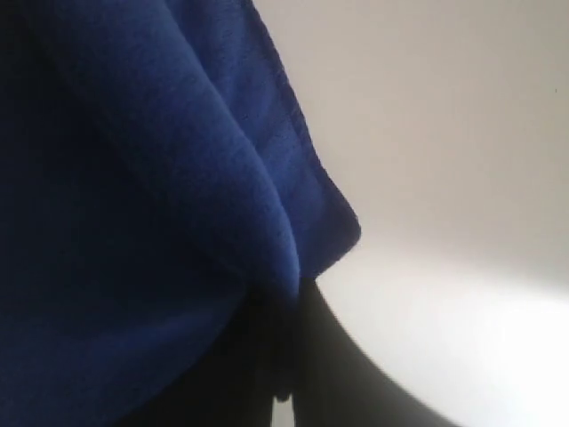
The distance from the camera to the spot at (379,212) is 18.3 centimeters.
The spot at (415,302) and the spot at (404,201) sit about 4.7 centimeters from each other.
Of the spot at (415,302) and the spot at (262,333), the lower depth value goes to the spot at (262,333).
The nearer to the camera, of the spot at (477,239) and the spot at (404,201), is the spot at (404,201).
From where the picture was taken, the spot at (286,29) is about 15.0 centimeters away.
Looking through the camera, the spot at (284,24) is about 14.9 centimeters away.
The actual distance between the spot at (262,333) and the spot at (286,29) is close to 10.5 centimeters.
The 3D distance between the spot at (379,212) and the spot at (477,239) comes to 7.7 centimeters.
